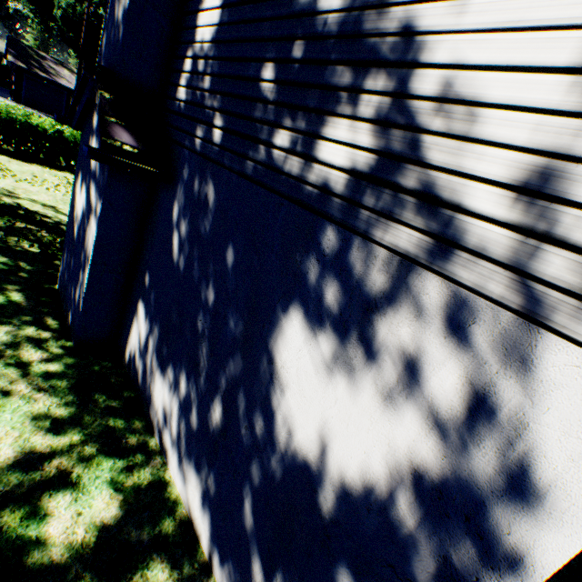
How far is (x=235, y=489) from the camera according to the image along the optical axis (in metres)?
2.69

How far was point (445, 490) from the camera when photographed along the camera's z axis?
1.52 m

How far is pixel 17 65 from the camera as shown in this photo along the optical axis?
2814 centimetres

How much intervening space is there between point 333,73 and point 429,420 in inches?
94.5

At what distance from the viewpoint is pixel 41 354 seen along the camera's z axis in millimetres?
4340

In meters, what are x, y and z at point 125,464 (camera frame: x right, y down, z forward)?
(-1.97, 2.05, 3.45)

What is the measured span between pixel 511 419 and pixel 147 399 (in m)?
4.22

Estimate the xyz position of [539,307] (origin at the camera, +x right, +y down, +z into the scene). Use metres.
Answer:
(1.11, 0.07, 1.29)

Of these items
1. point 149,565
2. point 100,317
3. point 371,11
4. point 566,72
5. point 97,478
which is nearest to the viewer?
point 566,72

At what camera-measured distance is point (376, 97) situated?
74.1 inches

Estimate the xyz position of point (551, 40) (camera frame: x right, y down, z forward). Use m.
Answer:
(1.17, -1.12, 1.30)

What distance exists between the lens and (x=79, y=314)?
14.9 feet

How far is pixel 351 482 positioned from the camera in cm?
189

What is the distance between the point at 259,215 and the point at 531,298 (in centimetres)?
202

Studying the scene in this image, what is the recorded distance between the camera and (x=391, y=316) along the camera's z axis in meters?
1.75

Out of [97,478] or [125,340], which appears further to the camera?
[125,340]

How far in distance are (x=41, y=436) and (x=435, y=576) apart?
4079 millimetres

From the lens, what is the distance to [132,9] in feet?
11.7

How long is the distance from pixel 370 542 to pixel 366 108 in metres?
2.75

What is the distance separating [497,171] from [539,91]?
36cm

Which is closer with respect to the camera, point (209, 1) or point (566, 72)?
point (566, 72)

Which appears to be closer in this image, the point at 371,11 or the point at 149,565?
the point at 371,11

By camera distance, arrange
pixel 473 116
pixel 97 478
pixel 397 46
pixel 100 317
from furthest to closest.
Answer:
pixel 100 317 > pixel 97 478 > pixel 397 46 > pixel 473 116
